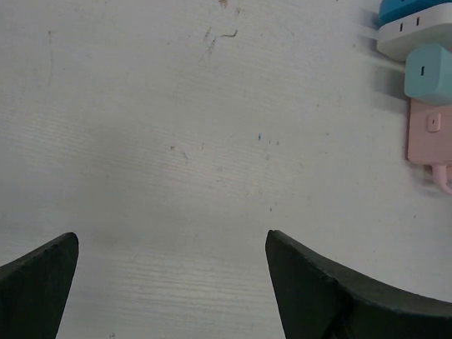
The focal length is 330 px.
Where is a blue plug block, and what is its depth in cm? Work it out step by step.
Position in the image: (429, 64)
Edge pixels: (428, 45), (428, 103)
Span in the image = 103 - 45 = 58 px
Physical span ~ 5.0 cm
Depth = focal length * physical span / span in the image = 330 * 5.0 / 58 = 28.4 cm
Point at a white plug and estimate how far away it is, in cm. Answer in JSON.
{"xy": [429, 25], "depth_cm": 26.2}
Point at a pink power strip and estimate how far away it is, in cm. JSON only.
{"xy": [430, 121], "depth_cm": 29.8}
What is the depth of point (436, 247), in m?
0.333
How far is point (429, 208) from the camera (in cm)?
33.0
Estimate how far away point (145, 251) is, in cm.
25.6
